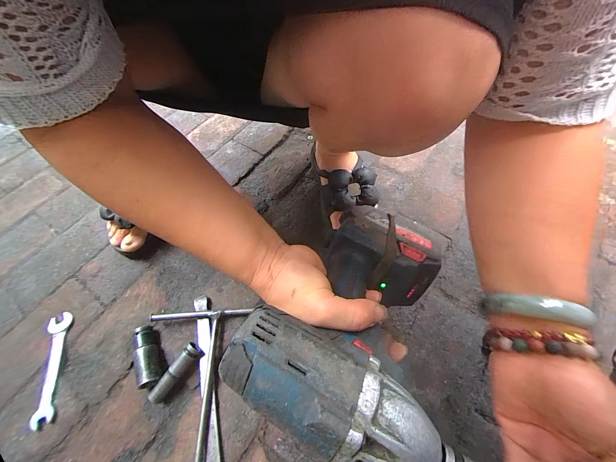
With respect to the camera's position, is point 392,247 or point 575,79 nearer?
point 575,79

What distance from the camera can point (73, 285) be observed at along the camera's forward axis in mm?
455

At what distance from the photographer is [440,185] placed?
0.51 metres

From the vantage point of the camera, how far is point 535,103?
0.19 metres

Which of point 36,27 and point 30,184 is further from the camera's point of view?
point 30,184

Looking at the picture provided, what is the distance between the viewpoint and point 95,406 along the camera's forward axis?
0.36m

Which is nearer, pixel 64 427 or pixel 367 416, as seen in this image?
pixel 367 416

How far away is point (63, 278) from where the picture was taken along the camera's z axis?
1.511 feet

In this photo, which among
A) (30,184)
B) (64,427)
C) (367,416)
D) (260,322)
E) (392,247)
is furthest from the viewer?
(30,184)

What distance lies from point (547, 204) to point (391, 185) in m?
0.32

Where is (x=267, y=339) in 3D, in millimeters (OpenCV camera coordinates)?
(-24, 65, 155)

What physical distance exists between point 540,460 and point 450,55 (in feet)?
0.94

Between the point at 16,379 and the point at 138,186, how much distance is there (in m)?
0.43

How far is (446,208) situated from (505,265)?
29.2cm

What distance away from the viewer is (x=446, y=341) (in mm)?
368

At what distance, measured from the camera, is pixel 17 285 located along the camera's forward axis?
46.6 cm

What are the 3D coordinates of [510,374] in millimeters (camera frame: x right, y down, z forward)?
(154, 109, 198)

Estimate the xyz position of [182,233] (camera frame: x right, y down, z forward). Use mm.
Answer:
(-96, 2, 200)

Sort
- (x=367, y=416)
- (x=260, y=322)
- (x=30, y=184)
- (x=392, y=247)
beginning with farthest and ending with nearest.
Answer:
1. (x=30, y=184)
2. (x=392, y=247)
3. (x=260, y=322)
4. (x=367, y=416)

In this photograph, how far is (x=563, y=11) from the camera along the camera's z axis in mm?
150

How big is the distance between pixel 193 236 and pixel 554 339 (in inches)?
10.66

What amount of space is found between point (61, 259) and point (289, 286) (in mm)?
522

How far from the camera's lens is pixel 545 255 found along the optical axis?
19.4cm
